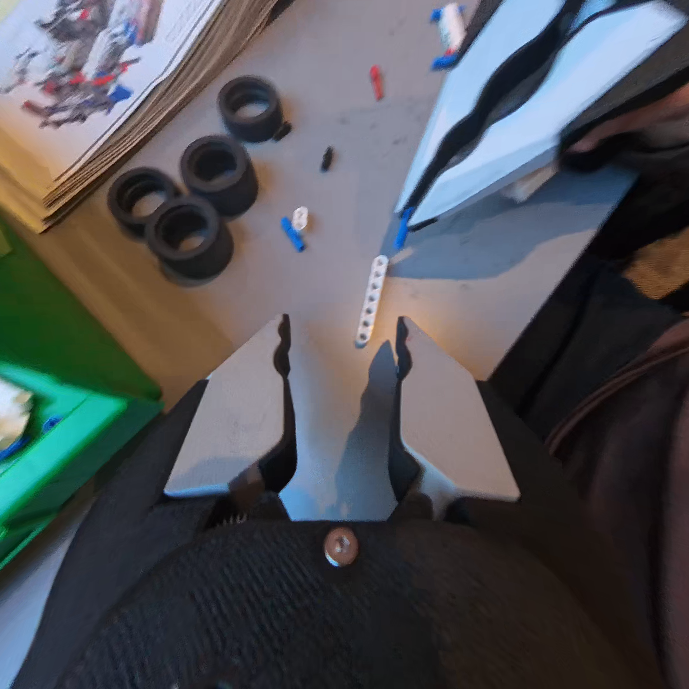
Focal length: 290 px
**Tell me how far it is between point (534, 322) and point (605, 223). (Unit: inches)**
32.1 inches

**Give an estimate of the distance between point (242, 163) and point (350, 240). (Unit: inches)**
3.1 inches

**Is distance camera to point (428, 509) smaller than 1.2 inches? Yes or no?**
no

**Depth estimate for point (350, 240), please. (Unit: inches)**
7.4 inches

